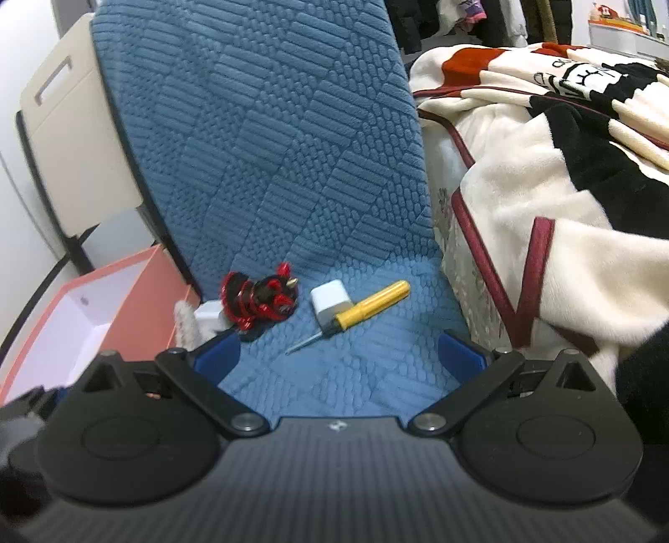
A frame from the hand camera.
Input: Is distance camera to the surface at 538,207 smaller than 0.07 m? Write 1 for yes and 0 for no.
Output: 0
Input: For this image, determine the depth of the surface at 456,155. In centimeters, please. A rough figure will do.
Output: 32
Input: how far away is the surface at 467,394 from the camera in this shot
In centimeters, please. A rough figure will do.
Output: 6
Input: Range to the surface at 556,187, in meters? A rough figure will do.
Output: 0.17
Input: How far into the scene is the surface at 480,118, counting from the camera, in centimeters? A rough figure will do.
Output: 29
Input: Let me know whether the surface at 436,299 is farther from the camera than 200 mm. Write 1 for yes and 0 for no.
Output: 1
